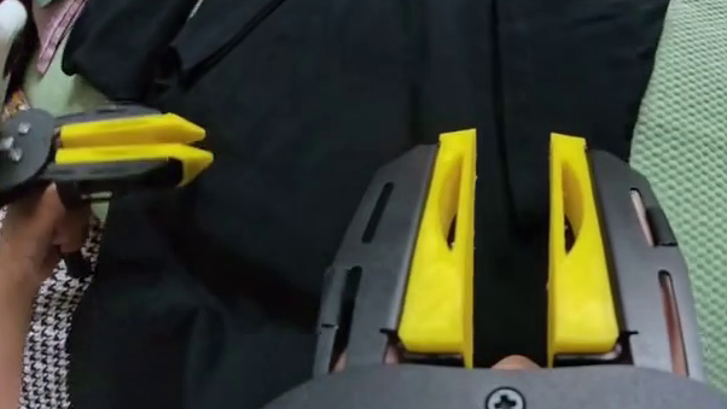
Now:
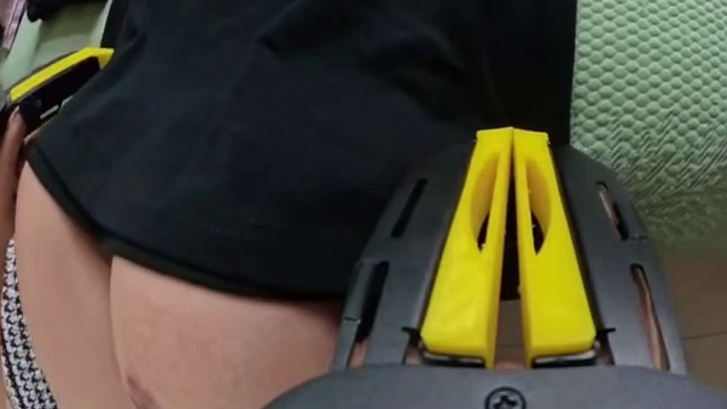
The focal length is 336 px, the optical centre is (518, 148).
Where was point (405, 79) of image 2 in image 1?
hidden
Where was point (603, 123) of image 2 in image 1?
out of view
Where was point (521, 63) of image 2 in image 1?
hidden
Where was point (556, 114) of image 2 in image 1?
out of view
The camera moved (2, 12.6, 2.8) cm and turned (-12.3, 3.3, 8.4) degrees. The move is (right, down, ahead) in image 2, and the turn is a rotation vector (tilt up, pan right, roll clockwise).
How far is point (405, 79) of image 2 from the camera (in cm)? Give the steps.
Same point in image 1: hidden, so can't triangulate
Depth ≈ 15.2 cm
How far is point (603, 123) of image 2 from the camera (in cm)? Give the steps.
Same point in image 1: out of view, so can't triangulate
Depth ≈ 15.6 cm
